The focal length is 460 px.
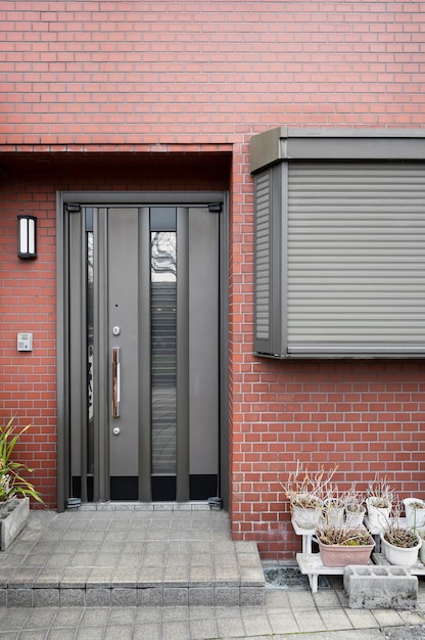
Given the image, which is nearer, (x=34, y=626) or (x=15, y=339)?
(x=34, y=626)

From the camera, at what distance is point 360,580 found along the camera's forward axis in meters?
3.08

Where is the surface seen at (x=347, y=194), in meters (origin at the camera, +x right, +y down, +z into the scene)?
(1.05, -0.97, 3.52)

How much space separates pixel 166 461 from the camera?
434 cm

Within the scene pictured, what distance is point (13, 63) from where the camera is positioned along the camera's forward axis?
3695mm

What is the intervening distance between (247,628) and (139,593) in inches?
30.0

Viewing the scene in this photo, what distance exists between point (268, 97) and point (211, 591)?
12.2 feet

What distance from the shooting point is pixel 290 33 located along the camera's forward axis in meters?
3.65

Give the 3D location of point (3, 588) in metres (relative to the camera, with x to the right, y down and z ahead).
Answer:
(-1.43, 1.83, 3.11)

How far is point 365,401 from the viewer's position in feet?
12.2

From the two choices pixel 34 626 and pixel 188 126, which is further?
pixel 188 126

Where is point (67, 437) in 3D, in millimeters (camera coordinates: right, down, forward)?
(-1358, 1099, 4281)

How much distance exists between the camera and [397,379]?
3727mm

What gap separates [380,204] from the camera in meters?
3.53

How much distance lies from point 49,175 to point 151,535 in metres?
3.31

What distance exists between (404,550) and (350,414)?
102 centimetres

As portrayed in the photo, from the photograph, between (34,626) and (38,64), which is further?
(38,64)

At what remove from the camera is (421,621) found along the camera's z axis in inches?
117

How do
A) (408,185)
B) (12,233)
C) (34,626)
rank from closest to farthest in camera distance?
(34,626) < (408,185) < (12,233)

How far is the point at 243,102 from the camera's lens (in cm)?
367

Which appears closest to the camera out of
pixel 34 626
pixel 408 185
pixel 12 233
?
pixel 34 626

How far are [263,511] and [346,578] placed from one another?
778 mm

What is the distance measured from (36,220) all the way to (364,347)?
122 inches
